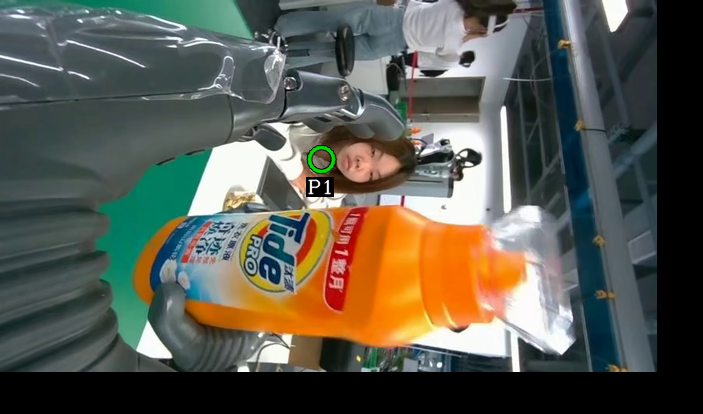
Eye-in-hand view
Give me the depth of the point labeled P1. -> 1082 mm
